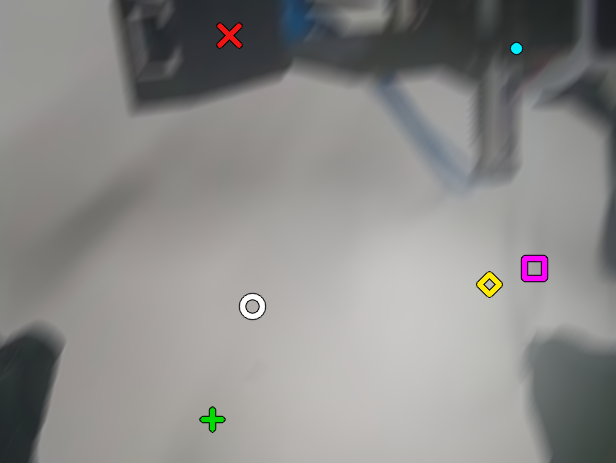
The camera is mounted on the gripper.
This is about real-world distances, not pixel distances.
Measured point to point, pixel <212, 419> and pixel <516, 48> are 14.6 centimeters apart.
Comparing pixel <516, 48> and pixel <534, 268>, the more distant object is pixel <534, 268>.
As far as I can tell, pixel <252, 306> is 26.2 centimeters from the camera.
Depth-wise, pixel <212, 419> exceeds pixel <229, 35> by 4.2 centimeters.
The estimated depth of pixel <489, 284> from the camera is 35.3 centimeters.
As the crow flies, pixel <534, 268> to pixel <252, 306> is 18.6 centimeters.
